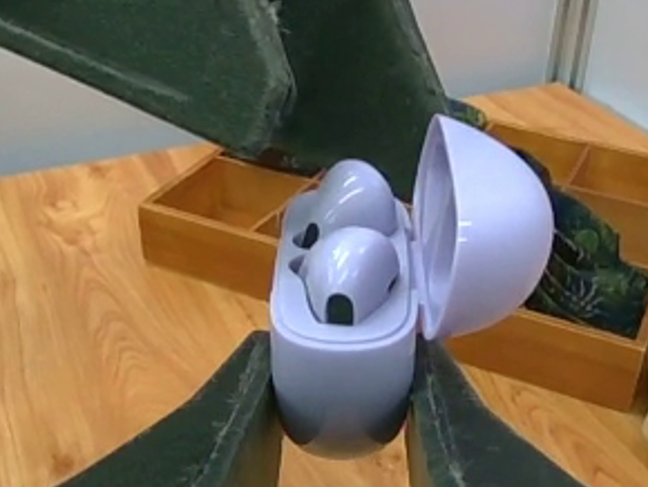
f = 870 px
Question: Compared with point x=503, y=208, is point x=497, y=21 closer to the camera?
Options: No | Yes
Answer: No

Question: Say how much deeper point x=18, y=405 sits than point x=340, y=99.
Options: 0.323m | 0.675m | 0.467m
Answer: 0.323m

Question: Estimate the distance from the camera to point x=561, y=39.
Options: 1.612m | 0.549m | 0.941m | 0.320m
Answer: 0.941m

Question: What's the depth to point x=273, y=59?
Options: 0.122m | 0.253m | 0.058m | 0.526m
Answer: 0.122m

Question: What depth would a depth sensor at the camera report for point x=613, y=106?
Options: 0.506m | 0.918m | 1.667m
Answer: 0.918m

Question: How far is point x=503, y=208 from point x=613, y=106?
Options: 0.524m | 0.868m
Answer: 0.868m

